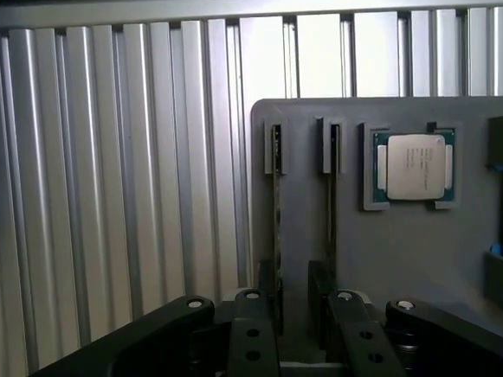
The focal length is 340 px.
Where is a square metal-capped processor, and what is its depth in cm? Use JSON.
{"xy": [416, 156], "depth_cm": 21.8}
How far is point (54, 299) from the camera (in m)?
0.246
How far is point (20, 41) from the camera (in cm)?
23.6
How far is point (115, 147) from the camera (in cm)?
24.0
